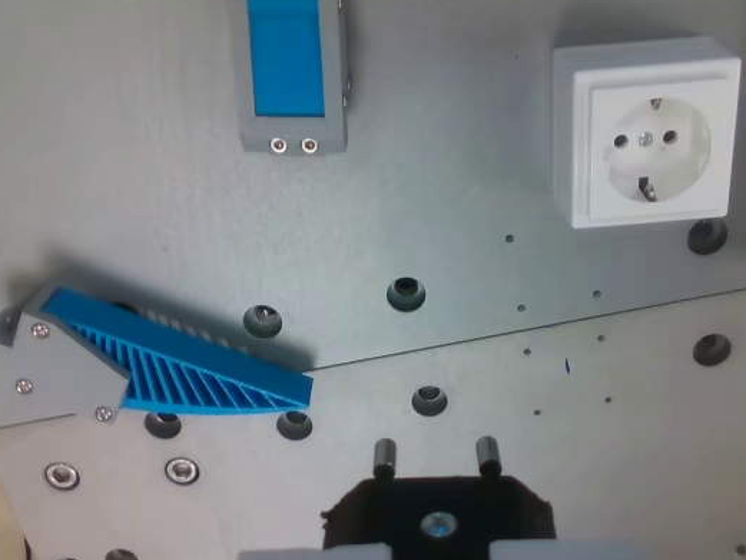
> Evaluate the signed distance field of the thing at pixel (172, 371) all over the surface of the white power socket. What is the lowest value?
14.5 cm
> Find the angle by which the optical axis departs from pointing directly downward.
25°
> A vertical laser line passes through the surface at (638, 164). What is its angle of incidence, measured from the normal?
8°
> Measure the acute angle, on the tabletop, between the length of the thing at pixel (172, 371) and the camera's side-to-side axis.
23°
